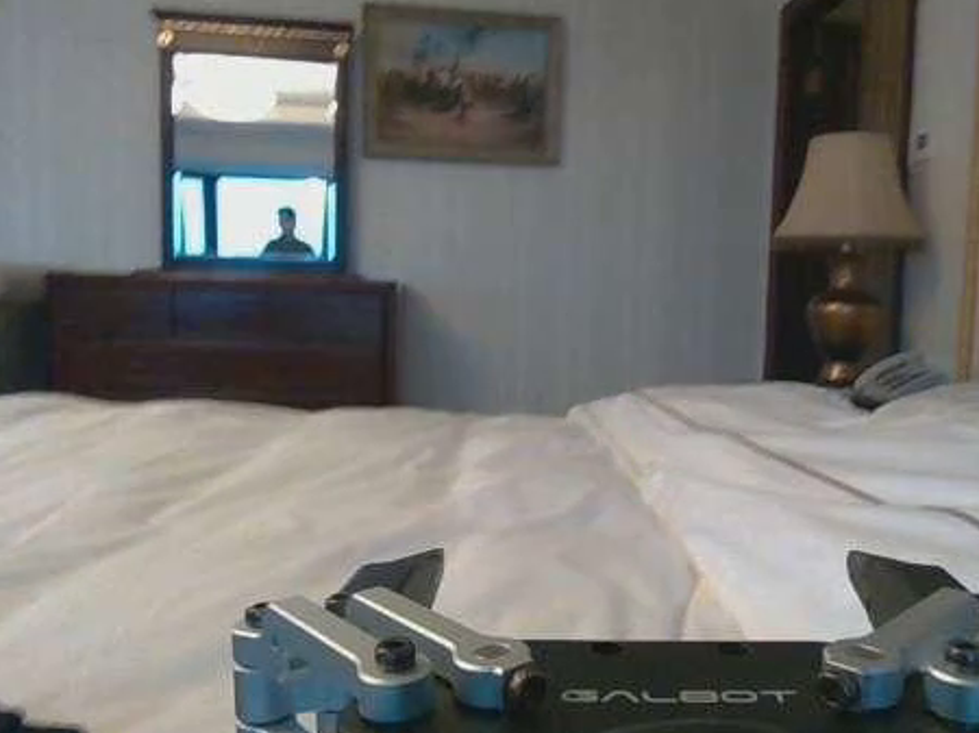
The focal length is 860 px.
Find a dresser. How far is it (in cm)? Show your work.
Position in the image: (305, 342)
Opposite edges: (52, 337), (393, 342)
Apparent size = sqrt((393 - 52)**2 + (342 - 337)**2) = 341 px
Real size ~ 113.0 cm
Depth = focal length * real size / apparent size = 860 * 113.0 / 341 = 285.0 cm
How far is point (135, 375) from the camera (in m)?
2.903
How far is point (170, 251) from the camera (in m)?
3.277
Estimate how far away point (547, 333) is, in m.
3.605
